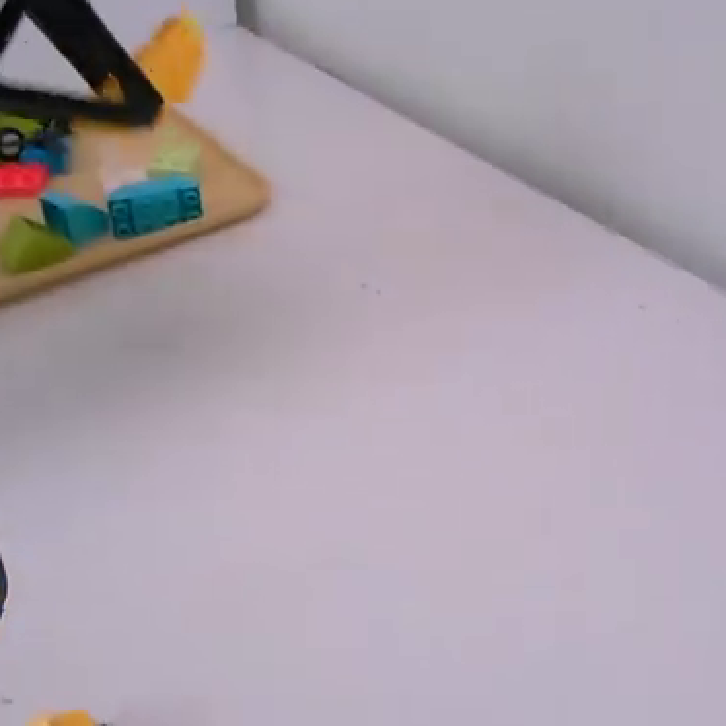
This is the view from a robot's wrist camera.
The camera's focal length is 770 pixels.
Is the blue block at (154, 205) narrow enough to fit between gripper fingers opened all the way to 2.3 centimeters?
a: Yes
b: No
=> b: No
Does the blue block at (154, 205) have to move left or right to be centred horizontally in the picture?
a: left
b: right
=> b: right
